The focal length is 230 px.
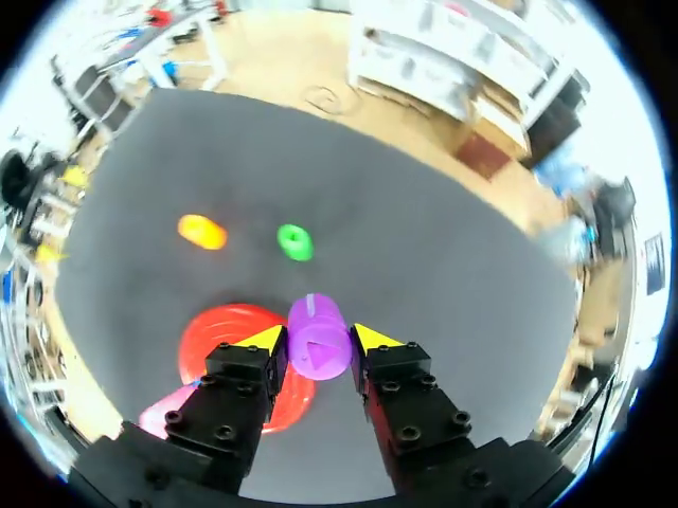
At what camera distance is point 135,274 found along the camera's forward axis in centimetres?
26.1

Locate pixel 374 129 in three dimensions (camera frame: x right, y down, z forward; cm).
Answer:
(28.5, -70.1, 118.3)

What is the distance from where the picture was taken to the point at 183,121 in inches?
12.62

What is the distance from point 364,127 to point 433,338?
1.259 meters

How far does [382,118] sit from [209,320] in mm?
1416

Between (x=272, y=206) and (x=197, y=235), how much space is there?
0.102m

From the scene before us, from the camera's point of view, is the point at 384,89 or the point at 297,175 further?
the point at 384,89

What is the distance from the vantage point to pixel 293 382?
0.215 metres

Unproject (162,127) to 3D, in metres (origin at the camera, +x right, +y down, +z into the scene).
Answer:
(-0.340, -0.249, 0.322)

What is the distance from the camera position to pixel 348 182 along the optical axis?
0.284m

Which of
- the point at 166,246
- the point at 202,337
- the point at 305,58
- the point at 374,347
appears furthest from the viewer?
the point at 305,58

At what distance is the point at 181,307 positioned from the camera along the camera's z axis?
0.826 feet

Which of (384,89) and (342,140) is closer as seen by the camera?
(342,140)

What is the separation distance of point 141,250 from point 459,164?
1499 mm

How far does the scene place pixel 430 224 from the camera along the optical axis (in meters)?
0.271

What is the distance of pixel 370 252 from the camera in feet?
0.871

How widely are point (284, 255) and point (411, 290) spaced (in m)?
0.159

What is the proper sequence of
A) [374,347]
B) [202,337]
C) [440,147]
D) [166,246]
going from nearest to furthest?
[374,347] < [202,337] < [166,246] < [440,147]

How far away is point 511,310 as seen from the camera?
9.55 inches

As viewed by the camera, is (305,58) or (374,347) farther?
(305,58)

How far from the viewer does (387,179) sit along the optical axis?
11.21 inches

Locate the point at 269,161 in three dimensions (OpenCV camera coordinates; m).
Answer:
(-0.080, -0.121, 0.293)

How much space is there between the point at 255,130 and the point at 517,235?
454 mm
